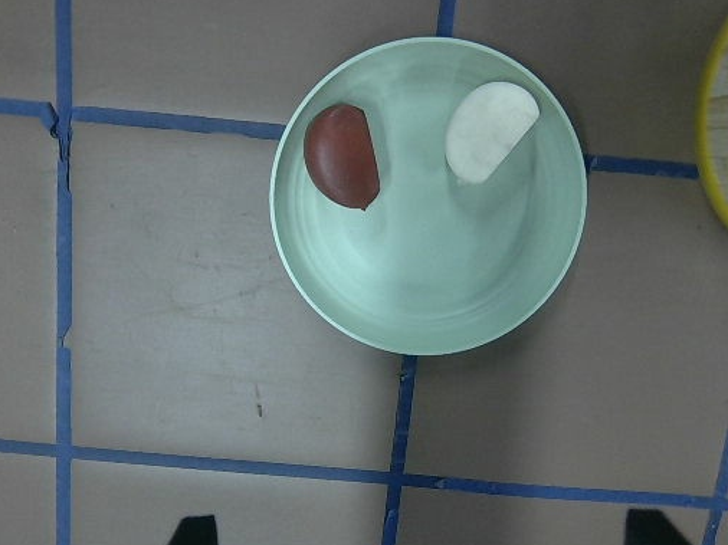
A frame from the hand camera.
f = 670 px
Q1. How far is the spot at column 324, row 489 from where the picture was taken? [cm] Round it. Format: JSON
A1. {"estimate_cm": 49}

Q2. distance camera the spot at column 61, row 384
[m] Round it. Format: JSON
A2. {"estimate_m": 0.47}

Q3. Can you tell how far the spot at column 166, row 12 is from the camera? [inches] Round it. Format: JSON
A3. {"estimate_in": 17}

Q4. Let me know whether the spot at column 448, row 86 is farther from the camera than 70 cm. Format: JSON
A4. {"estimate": false}

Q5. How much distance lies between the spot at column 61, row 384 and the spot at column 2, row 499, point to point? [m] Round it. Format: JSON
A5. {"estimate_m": 0.10}

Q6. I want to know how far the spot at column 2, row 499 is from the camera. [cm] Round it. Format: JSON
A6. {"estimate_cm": 49}

